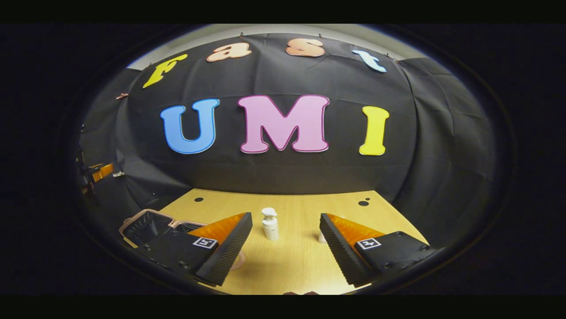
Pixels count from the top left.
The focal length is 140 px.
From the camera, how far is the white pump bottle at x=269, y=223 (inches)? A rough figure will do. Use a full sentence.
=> In camera coordinates, the white pump bottle at x=269, y=223 has a depth of 14 inches.
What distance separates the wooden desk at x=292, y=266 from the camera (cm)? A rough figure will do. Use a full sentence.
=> The wooden desk at x=292, y=266 appears at a camera distance of 29 centimetres.
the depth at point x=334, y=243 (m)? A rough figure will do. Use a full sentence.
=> In this image, the depth of point x=334, y=243 is roughly 0.09 metres.
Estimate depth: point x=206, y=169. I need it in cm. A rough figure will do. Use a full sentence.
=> From the viewpoint of this photo, point x=206, y=169 is 61 centimetres away.
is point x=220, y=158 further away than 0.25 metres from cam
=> Yes.
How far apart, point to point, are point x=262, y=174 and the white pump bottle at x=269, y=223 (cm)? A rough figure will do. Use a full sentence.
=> The distance separating point x=262, y=174 and the white pump bottle at x=269, y=223 is roughly 32 centimetres.
